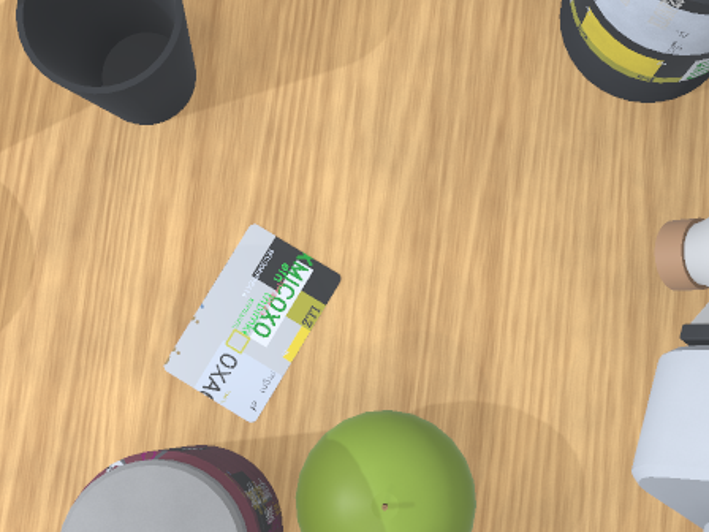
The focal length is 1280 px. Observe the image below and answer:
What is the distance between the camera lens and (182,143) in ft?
2.145

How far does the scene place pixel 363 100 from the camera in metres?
0.653

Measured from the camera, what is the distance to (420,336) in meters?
0.638

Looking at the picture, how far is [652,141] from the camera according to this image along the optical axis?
646mm

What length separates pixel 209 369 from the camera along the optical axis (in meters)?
0.639

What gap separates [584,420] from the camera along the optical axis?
631 mm

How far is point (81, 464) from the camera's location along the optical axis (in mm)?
636

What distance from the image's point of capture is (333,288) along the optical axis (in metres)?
0.642
